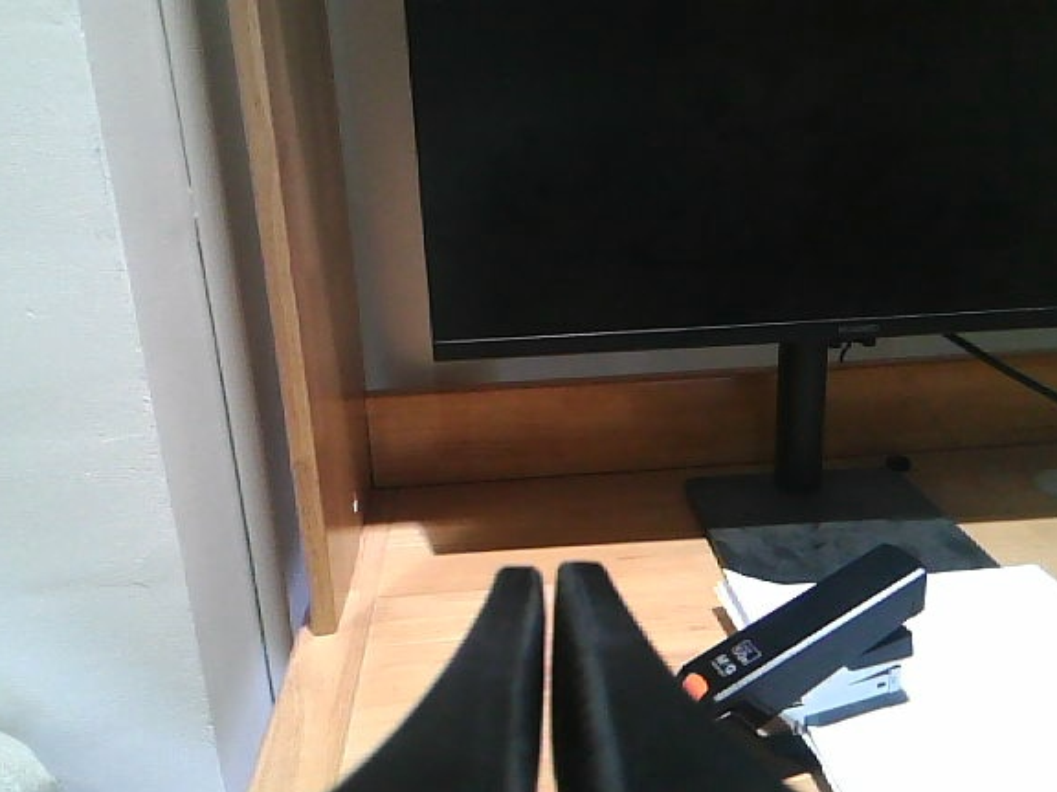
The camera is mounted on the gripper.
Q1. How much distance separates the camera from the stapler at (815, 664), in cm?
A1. 41.4 centimetres

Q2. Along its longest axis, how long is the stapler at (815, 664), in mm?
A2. 104 millimetres

